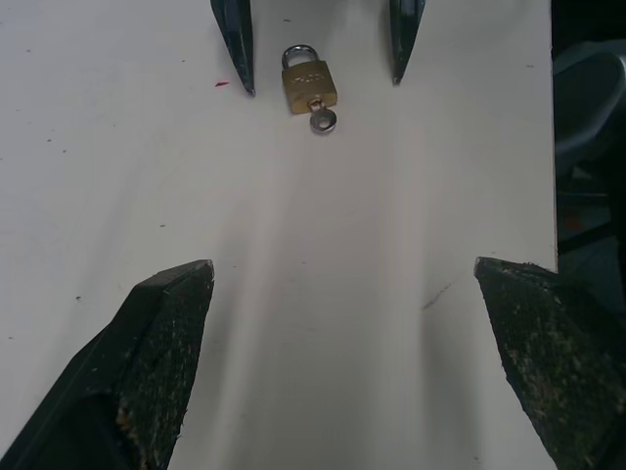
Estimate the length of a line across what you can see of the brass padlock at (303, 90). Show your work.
Real span: about 2.2 cm
Endpoints: (286, 96), (332, 82)
Apparent span = sqrt((332 - 286)^2 + (96 - 82)^2) = 48 px
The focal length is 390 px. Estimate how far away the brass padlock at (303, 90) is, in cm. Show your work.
Depth = focal length * real span / apparent span = 390 * 2.2 / 48 = 17.9 cm
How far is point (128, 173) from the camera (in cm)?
17.4
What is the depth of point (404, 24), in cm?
17.3
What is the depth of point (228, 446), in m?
0.126
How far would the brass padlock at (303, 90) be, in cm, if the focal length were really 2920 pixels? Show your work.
Depth = focal length * real span / apparent span = 2920 * 2.2 / 48 = 133.8 cm
